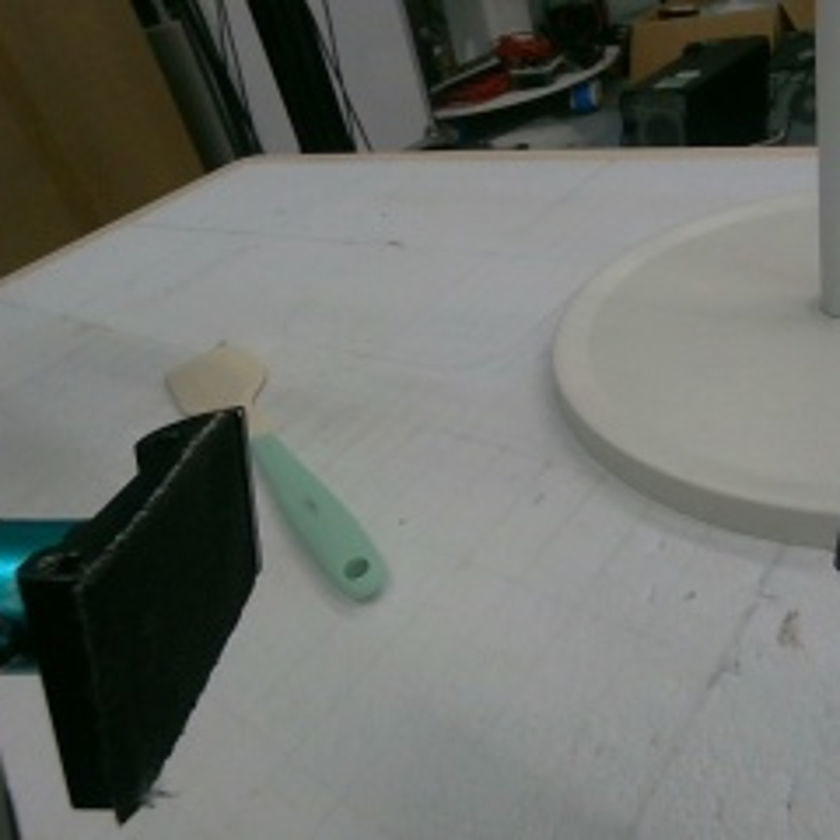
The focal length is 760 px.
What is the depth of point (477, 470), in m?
0.258
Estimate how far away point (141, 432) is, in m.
0.338
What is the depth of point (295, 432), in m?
0.306
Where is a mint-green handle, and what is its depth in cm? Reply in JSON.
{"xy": [330, 533], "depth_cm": 23.7}
